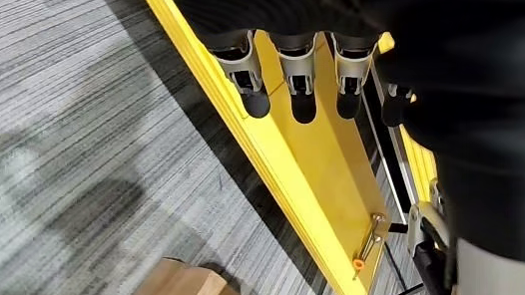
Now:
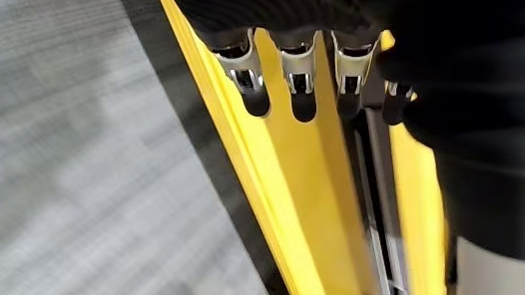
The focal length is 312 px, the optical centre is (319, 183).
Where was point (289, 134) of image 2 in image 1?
hidden
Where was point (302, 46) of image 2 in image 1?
on the gripper
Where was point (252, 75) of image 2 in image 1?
on the gripper
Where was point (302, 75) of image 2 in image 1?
on the gripper
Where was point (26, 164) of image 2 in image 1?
out of view
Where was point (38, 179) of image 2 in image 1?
out of view
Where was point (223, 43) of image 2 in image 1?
on the gripper
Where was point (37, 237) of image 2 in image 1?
out of view
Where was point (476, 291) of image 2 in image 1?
on the gripper
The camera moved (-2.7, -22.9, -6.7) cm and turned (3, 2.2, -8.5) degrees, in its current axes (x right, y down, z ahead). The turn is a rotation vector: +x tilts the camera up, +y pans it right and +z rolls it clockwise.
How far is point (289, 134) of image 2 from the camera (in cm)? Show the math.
Same point in image 1: hidden, so can't triangulate
Depth by eye ~ 68.7 cm
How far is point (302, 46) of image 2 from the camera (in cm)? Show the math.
Same point in image 1: it moves with the camera, so can't triangulate
Depth by eye ~ 13.8 cm
